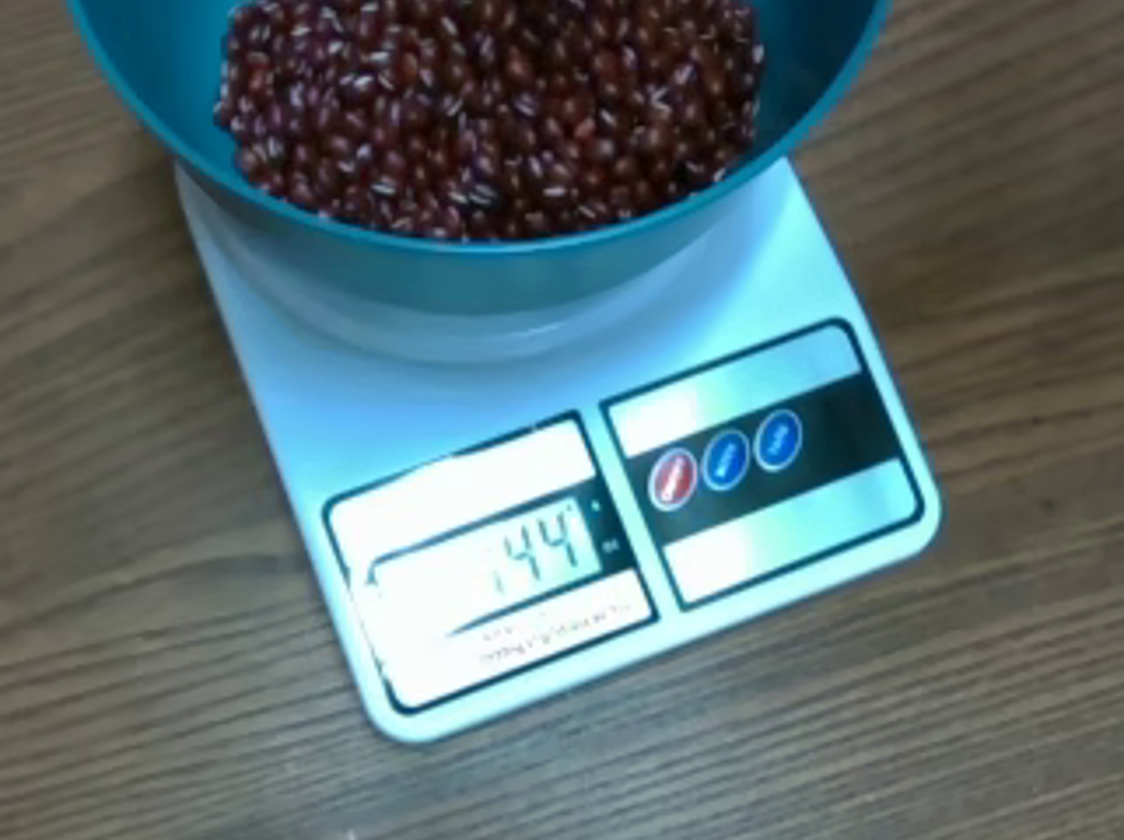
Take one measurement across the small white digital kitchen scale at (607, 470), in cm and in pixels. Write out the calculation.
Physical span ≈ 15.1 cm
Edges: (281, 469), (841, 266)
Apparent span = √((841 - 281)² + (469 - 266)²) = 596 px
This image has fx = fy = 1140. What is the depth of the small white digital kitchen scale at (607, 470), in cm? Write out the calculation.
Depth = focal length × physical span / apparent span = 1140 × 15.1 / 596 = 28.9 cm
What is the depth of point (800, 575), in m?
0.281
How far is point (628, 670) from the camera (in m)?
0.289
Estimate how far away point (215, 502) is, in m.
0.298
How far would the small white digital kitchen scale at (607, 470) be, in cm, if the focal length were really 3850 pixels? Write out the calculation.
Depth = focal length × physical span / apparent span = 3850 × 15.1 / 596 = 97.5 cm
